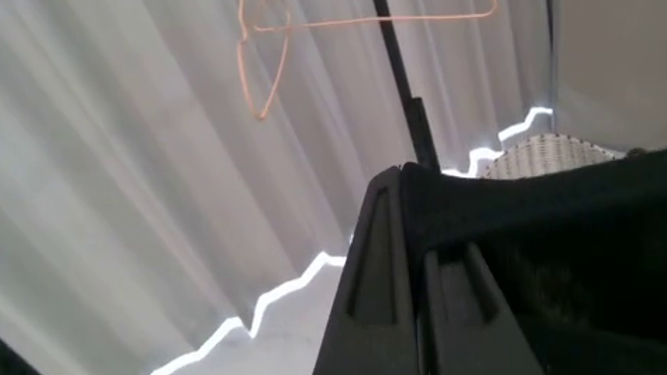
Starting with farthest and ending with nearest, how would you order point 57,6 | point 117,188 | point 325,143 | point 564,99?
1. point 564,99
2. point 325,143
3. point 117,188
4. point 57,6

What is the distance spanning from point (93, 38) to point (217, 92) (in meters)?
0.323

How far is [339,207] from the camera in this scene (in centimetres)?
166.6

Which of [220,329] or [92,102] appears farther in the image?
[220,329]

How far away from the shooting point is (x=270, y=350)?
145.9 centimetres

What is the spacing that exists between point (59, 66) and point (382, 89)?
0.944m

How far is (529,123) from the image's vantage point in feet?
6.602

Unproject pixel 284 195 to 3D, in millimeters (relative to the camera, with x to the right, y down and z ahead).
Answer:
(-159, 28, 1541)

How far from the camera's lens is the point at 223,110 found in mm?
1355

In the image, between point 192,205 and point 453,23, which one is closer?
point 192,205

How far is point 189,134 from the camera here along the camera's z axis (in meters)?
1.334

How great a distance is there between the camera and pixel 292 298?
5.309ft

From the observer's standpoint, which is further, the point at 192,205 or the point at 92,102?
the point at 192,205

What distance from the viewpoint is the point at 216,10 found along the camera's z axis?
4.107ft

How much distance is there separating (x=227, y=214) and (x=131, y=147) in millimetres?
349

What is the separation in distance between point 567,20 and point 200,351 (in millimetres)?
1761

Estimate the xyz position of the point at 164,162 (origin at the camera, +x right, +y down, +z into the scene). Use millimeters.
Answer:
(-474, -68, 1328)

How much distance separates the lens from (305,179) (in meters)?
1.551

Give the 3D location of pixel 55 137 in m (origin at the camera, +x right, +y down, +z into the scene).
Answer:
(-0.692, -0.125, 1.188)

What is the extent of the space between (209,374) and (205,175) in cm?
63.1

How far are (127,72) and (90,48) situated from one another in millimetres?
95

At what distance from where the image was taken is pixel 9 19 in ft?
3.537

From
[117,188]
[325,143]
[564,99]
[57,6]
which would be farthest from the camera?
[564,99]
